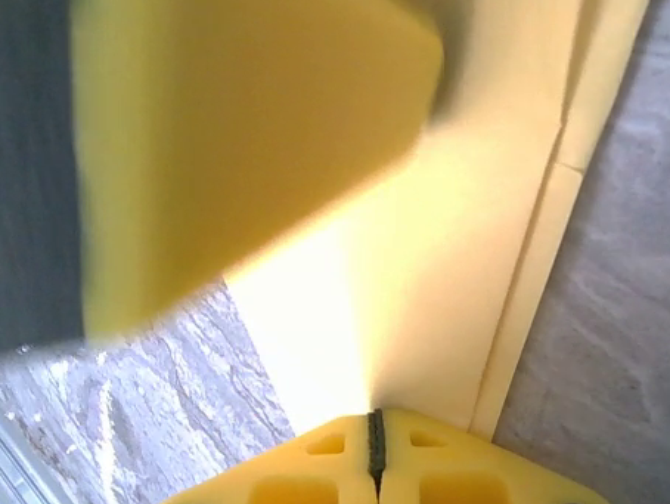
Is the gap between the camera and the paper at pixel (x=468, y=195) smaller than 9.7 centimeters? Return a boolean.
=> True
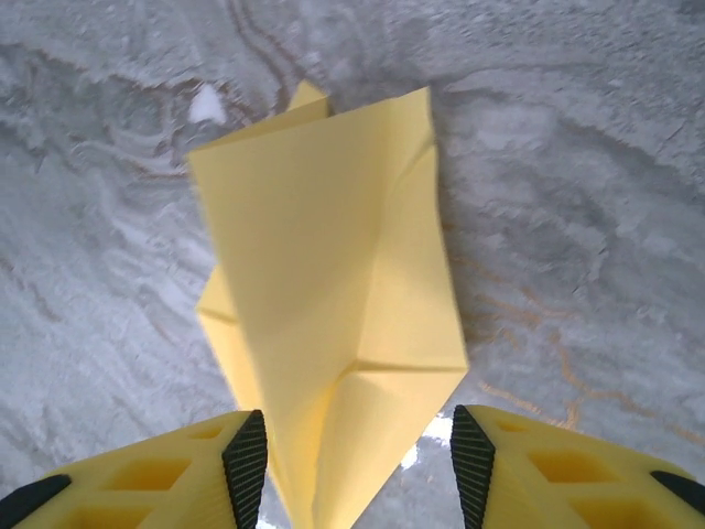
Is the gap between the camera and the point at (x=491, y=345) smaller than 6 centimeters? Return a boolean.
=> False
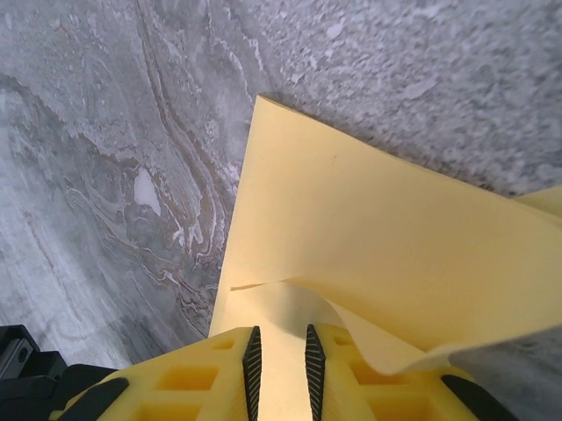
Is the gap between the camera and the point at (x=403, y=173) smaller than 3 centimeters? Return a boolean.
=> False
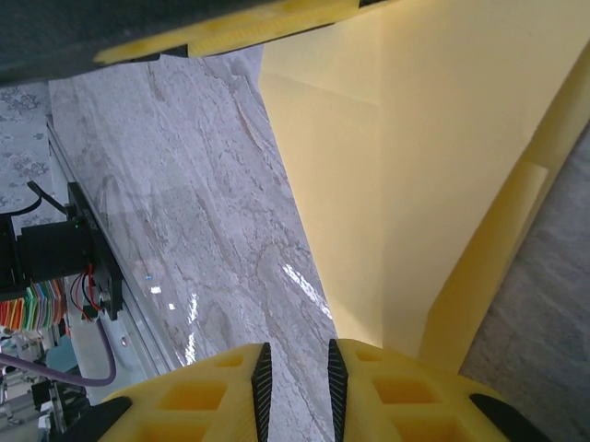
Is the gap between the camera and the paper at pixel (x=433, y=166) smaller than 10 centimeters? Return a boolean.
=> True
